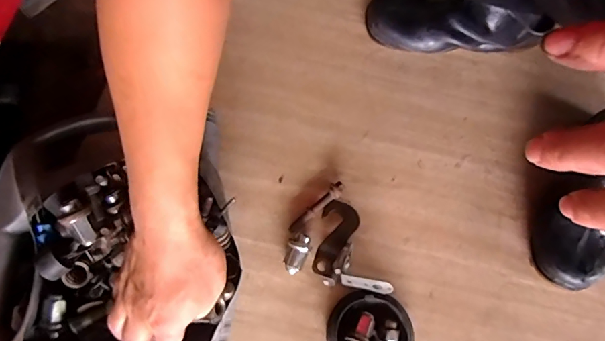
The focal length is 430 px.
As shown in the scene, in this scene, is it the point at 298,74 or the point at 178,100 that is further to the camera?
the point at 298,74

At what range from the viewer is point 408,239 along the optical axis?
51.7 cm

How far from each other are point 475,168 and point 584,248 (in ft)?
0.482

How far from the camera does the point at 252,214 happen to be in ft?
1.686

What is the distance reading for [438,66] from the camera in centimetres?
59.2

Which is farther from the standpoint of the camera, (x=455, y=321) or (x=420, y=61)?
(x=420, y=61)

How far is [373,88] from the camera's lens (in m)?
0.575

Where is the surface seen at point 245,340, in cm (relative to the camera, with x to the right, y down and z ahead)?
(-6.3, 18.8, 47.3)

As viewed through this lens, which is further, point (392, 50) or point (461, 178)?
point (392, 50)

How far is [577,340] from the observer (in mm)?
491

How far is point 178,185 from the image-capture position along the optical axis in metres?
0.310

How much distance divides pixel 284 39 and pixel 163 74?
335 millimetres

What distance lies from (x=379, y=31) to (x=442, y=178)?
0.691 feet

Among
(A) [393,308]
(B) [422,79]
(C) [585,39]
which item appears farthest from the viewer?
(B) [422,79]

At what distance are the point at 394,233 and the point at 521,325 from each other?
0.579 feet

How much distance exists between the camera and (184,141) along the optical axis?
1.003ft

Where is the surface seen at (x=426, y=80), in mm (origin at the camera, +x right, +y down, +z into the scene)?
(170, -124, 585)

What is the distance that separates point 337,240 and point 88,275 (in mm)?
261

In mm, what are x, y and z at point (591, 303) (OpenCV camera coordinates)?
(338, 156, 500)

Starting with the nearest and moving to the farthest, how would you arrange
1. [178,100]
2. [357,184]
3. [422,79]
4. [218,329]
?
[178,100] → [218,329] → [357,184] → [422,79]

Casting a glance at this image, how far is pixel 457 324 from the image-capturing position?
48.9cm

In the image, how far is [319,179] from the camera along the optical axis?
534mm

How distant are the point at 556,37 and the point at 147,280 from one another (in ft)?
1.004
